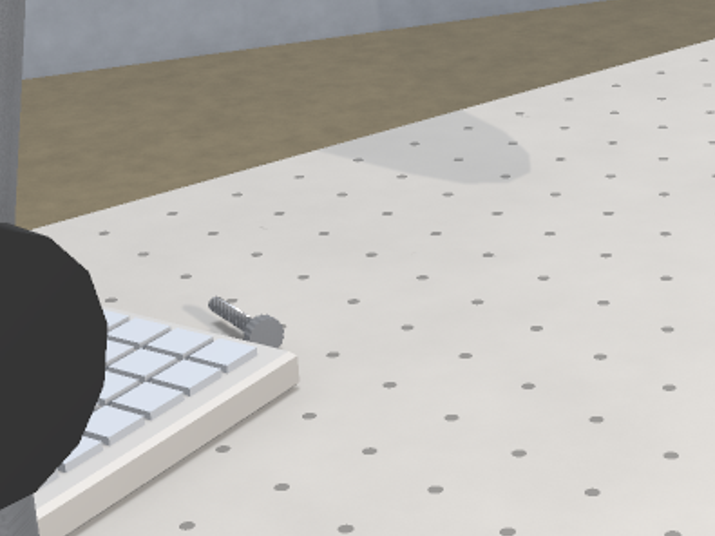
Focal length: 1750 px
Going by depth from the camera, is the bolt located at column 250, row 328 the nearer one relative to the point at column 62, row 451? True or false?
=> False
In the actual world, the bolt located at column 250, row 328 is how far from the point at column 64, row 346?
=> Around 256 mm
Between the point at column 187, row 382 and the point at column 62, row 451, what's the distance?
=> Around 200 mm
Give the depth of the point at column 509, row 402 relative to the camera.
=> Around 581 mm
Determine the additional camera distance of the point at column 187, row 382 over the point at column 11, row 332.
=> Around 216 mm
From where this photo was taken, how far away is the point at column 160, row 433?
=> Around 547 mm
Estimate how far from the lens the point at column 64, row 346 is.
=> Around 366 mm
Are the camera and the point at column 457, row 435 separated by more than 1000 mm? True or false?
=> False
